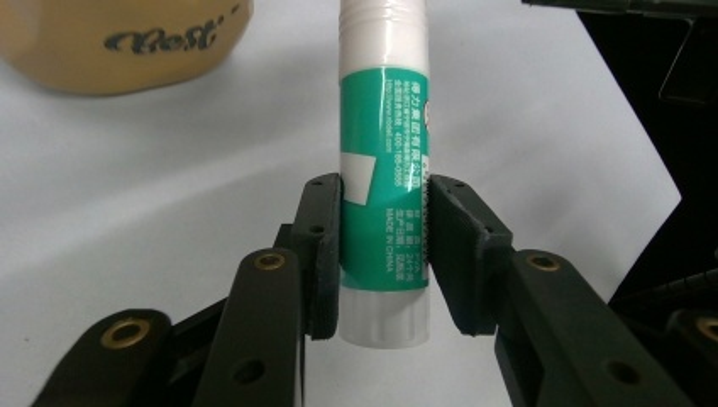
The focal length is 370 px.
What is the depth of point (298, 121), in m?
0.163
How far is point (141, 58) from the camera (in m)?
0.109
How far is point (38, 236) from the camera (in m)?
0.106
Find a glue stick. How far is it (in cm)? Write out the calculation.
Position in the image: (385, 170)
Edges: (339, 174), (429, 174)
Apparent size = 429 - 339 = 90 px
Real size ≈ 2.2 cm
Depth = focal length * real size / apparent size = 370 * 2.2 / 90 = 9.0 cm
